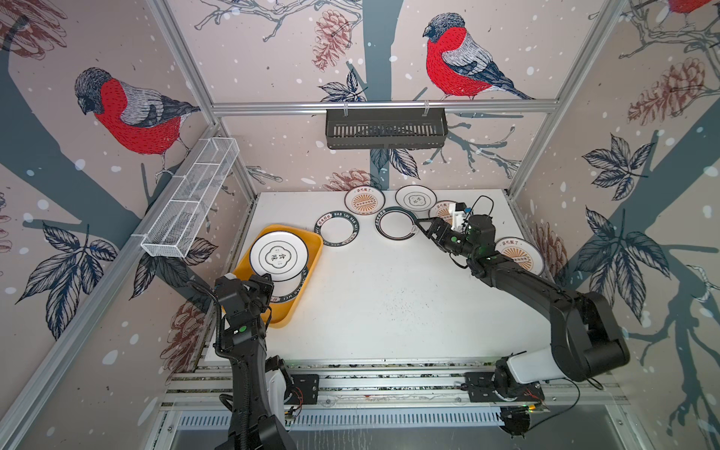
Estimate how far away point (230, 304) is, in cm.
59.9
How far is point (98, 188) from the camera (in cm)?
58.1
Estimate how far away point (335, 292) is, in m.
0.93
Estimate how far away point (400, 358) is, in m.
0.81
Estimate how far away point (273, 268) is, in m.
0.85
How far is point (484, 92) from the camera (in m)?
0.94
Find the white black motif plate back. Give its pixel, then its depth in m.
(412, 197), 1.199 m
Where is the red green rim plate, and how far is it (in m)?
(394, 224), 1.120 m
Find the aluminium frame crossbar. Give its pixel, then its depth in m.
(336, 106), 0.942 m
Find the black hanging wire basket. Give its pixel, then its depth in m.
(345, 128), 0.952 m
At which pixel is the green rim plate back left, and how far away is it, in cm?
(336, 228), 110.2 cm
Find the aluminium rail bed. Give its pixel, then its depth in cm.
(190, 383), 77.0 cm
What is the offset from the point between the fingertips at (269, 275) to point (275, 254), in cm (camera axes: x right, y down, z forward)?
0.5, -5.7, 4.2
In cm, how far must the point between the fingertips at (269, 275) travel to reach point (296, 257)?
10.2
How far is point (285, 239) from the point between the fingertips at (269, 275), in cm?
13.5
